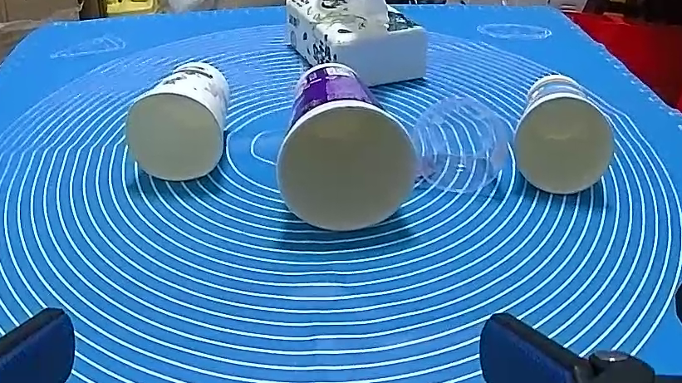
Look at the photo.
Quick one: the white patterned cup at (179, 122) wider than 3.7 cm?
Yes
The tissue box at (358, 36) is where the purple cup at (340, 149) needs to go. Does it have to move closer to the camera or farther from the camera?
farther
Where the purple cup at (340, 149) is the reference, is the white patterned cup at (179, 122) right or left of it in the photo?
left
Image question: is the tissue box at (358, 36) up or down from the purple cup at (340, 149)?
up
